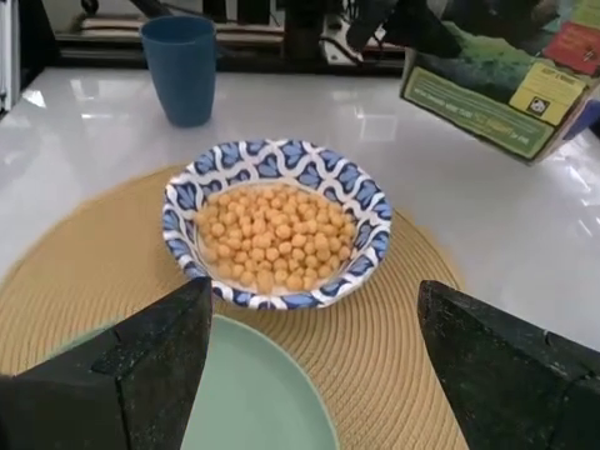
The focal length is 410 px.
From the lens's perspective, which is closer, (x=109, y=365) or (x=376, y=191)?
(x=109, y=365)

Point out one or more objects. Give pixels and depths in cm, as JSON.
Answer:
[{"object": "bowl", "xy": [275, 225], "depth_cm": 33.7}]

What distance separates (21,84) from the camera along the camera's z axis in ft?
1.631

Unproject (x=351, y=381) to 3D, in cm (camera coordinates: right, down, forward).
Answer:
(3.4, 10.3, 26.7)

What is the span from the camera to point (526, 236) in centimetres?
37.8

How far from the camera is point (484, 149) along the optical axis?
0.471 metres

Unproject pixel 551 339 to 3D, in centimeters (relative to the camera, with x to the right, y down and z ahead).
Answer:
(4.5, 2.0, 7.3)

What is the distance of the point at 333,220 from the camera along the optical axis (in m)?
0.345

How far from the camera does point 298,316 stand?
29.9cm

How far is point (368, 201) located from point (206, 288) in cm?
25.3

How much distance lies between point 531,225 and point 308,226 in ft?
0.709

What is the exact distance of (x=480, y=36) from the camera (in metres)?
0.381

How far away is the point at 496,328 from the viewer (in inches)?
3.05

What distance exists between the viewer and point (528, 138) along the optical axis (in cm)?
42.2

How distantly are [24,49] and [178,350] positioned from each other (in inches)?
23.50

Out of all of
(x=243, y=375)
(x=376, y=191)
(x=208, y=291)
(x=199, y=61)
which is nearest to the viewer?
(x=208, y=291)

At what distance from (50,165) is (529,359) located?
1.479 ft

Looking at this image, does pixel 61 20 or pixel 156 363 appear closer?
pixel 156 363
